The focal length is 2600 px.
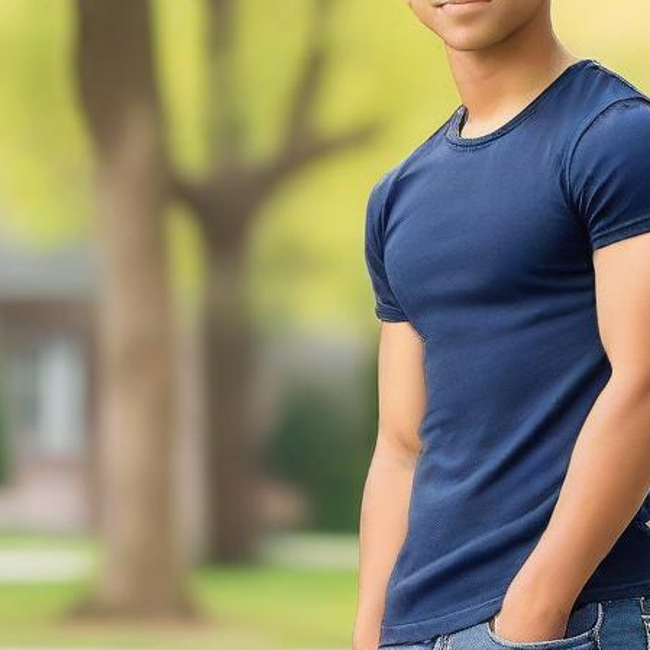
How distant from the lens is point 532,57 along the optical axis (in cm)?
343

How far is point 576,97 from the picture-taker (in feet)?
11.0

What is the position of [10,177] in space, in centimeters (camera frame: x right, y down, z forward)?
(-374, -176, 3105)

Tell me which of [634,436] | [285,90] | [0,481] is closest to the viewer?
[634,436]

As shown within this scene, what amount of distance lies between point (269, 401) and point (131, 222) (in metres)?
19.2

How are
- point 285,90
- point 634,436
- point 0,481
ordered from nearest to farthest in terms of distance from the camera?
point 634,436
point 285,90
point 0,481

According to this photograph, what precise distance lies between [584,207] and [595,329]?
0.16 metres

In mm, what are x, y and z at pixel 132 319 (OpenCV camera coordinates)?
(-1541, -46, 20877)

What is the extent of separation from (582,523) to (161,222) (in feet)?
58.2

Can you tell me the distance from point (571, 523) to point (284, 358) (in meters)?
38.1

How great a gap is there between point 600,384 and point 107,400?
58.5ft

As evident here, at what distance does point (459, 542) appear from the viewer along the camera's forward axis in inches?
130

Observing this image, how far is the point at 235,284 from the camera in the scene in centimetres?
3046

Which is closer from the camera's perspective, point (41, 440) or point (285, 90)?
point (285, 90)

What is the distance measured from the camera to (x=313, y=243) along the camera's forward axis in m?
33.9

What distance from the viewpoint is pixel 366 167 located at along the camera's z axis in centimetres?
2992

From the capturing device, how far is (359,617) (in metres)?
3.47

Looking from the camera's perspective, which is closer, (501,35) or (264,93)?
(501,35)

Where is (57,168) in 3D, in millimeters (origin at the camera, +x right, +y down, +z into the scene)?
(-3172, -1852, 30916)

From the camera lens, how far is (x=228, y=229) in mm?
30187

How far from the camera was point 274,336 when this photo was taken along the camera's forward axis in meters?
40.2

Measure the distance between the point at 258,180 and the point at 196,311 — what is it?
789cm

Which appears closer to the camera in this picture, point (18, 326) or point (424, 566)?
point (424, 566)
